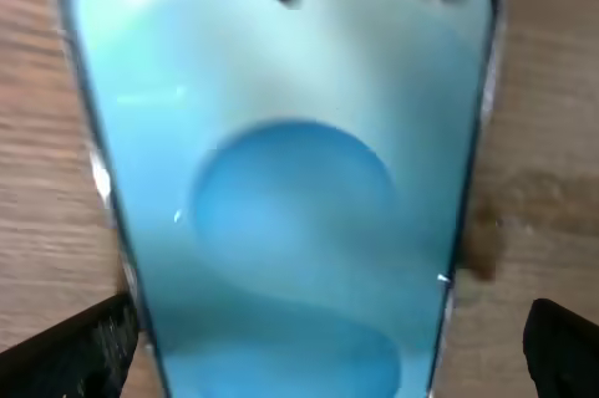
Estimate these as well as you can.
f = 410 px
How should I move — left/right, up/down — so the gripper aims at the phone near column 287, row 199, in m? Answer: 0.009 metres to the left and 0.032 metres up
